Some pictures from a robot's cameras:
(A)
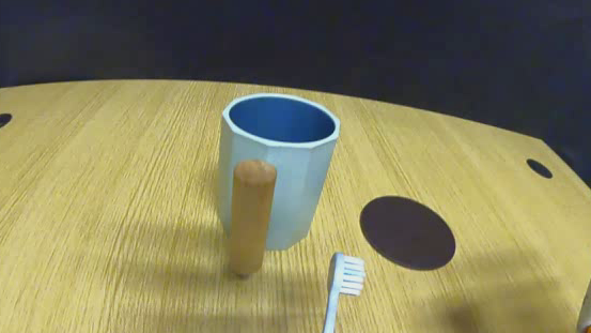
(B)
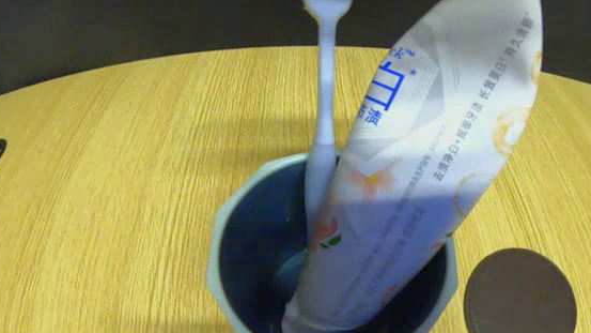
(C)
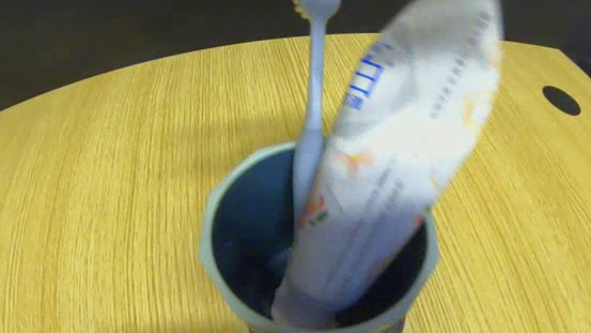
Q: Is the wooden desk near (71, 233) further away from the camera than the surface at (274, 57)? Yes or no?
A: no
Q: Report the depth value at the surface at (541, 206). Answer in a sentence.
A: That's 0.245 metres.
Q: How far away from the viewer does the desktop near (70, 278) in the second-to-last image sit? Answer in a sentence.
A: The camera is 0.224 metres from the desktop near (70, 278) in the second-to-last image.
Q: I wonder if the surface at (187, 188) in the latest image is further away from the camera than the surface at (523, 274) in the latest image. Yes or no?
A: yes
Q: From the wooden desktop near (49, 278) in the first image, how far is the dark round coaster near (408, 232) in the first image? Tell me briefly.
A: Around 0.313 metres.
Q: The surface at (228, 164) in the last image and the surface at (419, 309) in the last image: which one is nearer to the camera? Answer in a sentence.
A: It's the surface at (419, 309) in the last image.
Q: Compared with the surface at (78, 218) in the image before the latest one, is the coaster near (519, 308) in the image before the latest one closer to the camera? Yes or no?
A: yes
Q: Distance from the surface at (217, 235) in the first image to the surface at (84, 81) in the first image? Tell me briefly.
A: Straight line: 0.416 metres.
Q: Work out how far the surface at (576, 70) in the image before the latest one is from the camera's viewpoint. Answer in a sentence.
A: I'd estimate 0.359 metres.
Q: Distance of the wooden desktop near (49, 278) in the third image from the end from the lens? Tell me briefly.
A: 0.201 metres.
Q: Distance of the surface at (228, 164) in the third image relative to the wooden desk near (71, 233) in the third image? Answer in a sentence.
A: My estimate is 0.159 metres.
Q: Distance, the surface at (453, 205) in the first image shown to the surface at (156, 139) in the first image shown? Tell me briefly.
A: About 0.346 metres apart.
